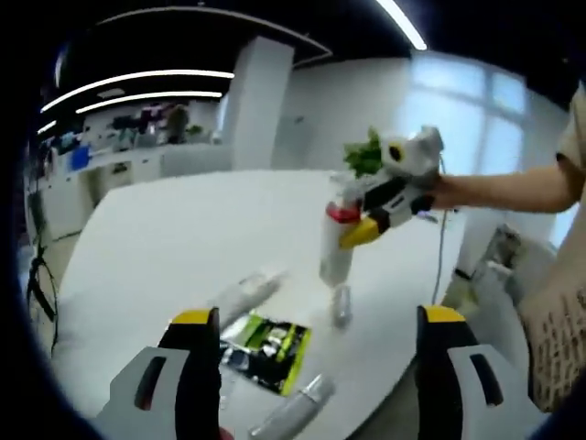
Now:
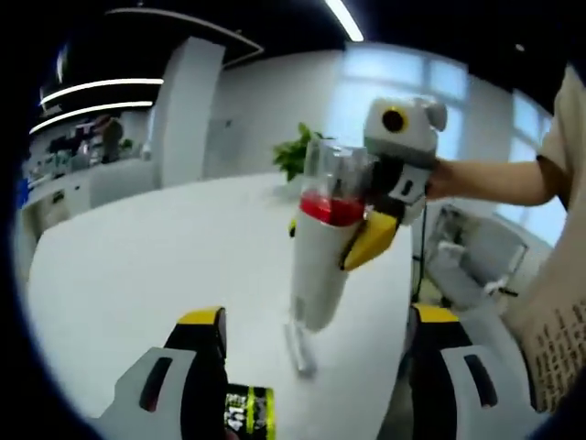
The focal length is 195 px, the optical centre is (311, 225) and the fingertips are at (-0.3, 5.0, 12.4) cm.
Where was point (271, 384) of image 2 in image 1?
[309, 326]
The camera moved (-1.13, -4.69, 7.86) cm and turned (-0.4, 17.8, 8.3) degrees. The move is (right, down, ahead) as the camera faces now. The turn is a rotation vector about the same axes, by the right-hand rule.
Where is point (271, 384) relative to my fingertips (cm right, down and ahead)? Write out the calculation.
In image 1: (309, 326)
Lens distortion: too large to triangulate
Estimated depth ~ 18.9 cm
Right of the camera ~ -5.3 cm
Down from the camera ~ 20.9 cm
From the fingertips = (right, down, depth) - fingertips = (-5.3, 20.9, 18.9) - (-0.3, 5.0, 12.4) = (-5.0, 15.9, 6.5) cm
Between the fingers? no
